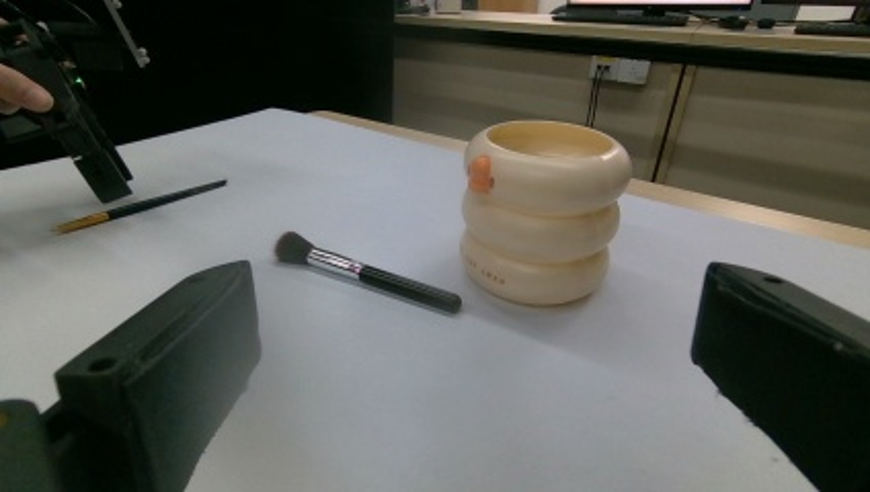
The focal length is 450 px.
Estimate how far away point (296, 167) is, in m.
0.495
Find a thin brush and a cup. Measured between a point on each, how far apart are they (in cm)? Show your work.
Thin brush: at (138, 208), depth ≈ 39.8 cm
Cup: at (544, 210), depth ≈ 24.9 cm
Difference across the image ≈ 32.8 cm
Depth difference = 39.8 - 24.9 = 14.9 cm
Total distance = √(difference across the image² + depth difference²) = √(32.8² + 14.9²) = 36.0 cm
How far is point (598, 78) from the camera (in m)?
1.404
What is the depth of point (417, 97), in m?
1.820
